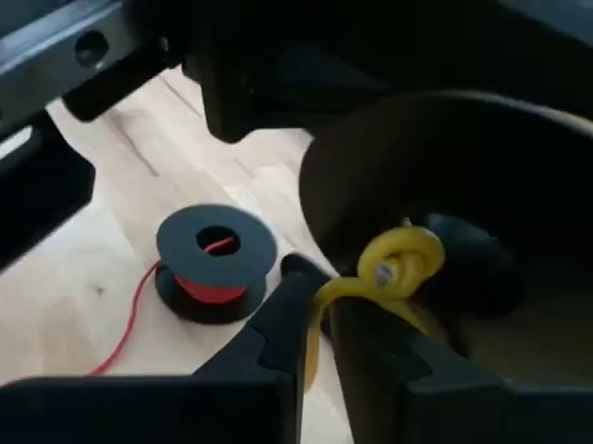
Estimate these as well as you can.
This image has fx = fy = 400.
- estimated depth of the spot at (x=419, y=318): 8.6 cm.
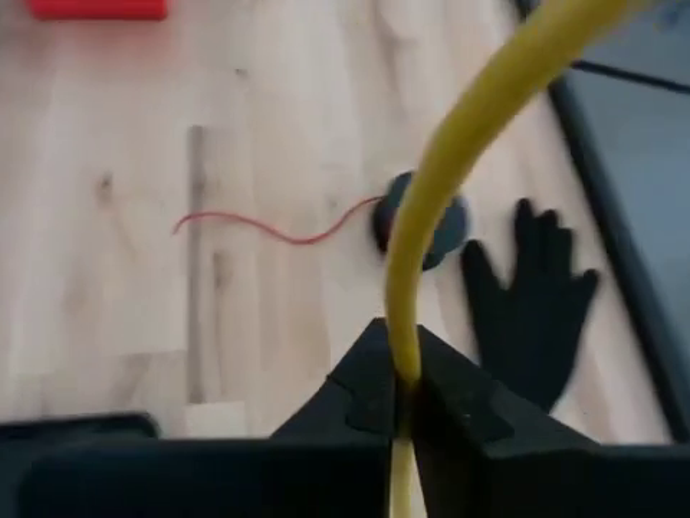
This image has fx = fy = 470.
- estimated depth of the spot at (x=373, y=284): 33.4 cm.
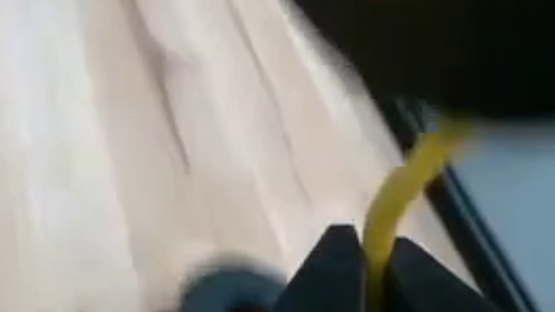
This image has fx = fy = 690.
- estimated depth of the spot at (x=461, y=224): 45.9 cm.
